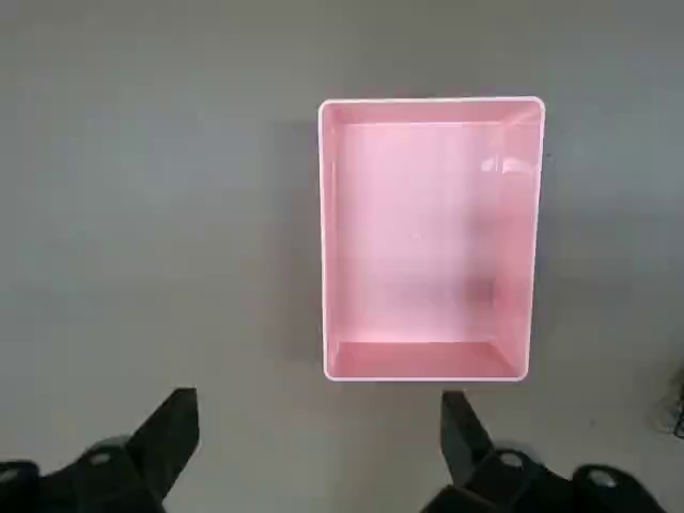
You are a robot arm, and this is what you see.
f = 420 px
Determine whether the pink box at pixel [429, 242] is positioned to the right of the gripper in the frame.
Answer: yes
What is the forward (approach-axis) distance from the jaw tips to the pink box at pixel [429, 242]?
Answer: 41.6 centimeters
